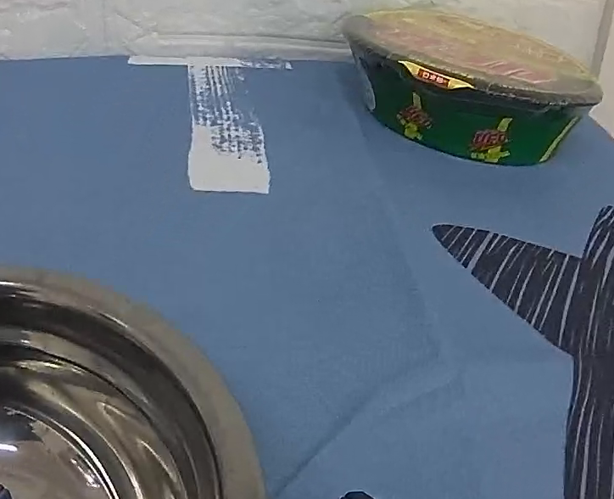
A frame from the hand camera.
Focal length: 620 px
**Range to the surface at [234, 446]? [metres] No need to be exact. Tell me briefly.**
Relative to the camera, the surface at [234, 446] sits at a depth of 0.12 meters.

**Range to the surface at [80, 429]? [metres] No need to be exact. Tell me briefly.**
Relative to the camera, the surface at [80, 429] sits at a depth of 0.15 meters.

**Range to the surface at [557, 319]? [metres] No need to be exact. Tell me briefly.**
Relative to the camera, the surface at [557, 319] sits at a depth of 0.24 meters.

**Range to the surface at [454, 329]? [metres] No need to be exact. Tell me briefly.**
Relative to the camera, the surface at [454, 329] sits at a depth of 0.23 meters.

